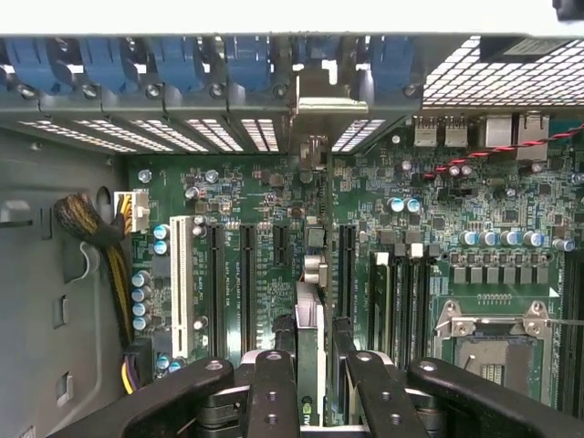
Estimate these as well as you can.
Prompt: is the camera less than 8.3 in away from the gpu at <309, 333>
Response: yep

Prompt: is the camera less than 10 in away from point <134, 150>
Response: yep

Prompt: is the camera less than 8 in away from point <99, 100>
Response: yep

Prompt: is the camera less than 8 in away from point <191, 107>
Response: yep

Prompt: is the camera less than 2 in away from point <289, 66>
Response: nope

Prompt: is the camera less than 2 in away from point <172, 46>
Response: nope

